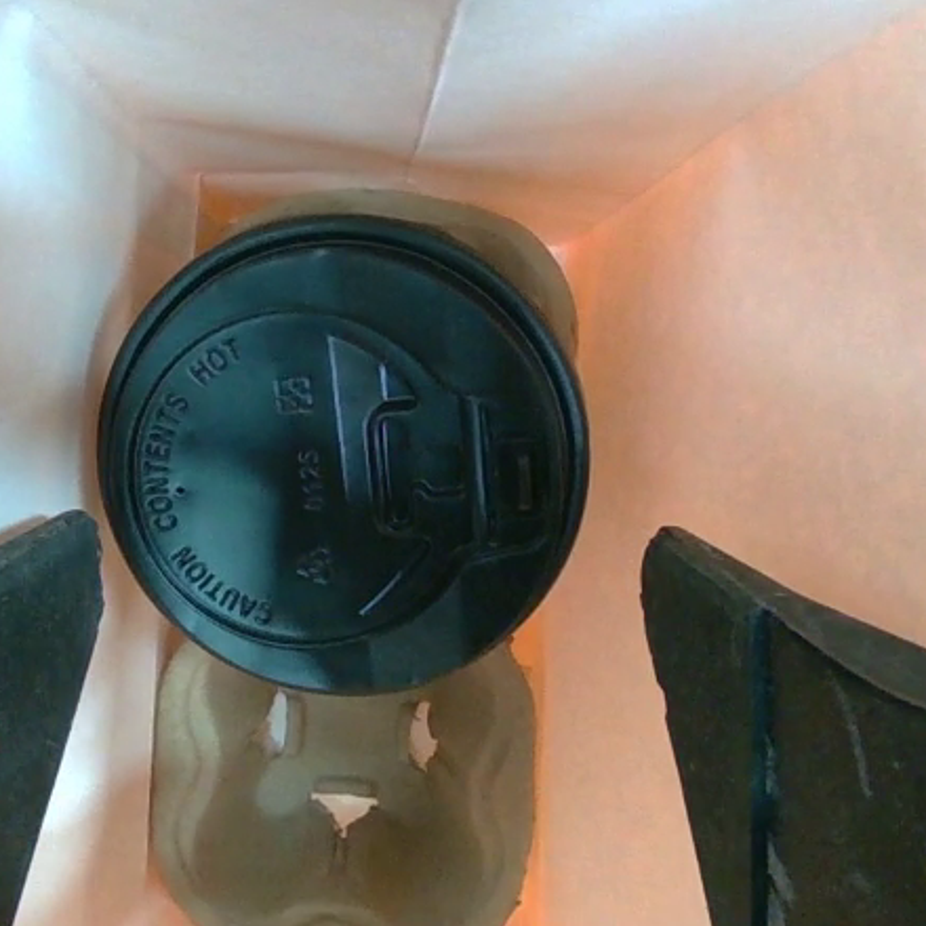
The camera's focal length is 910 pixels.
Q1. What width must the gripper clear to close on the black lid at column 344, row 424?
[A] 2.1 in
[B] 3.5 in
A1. B

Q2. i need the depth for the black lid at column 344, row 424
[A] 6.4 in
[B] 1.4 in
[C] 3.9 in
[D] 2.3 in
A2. A

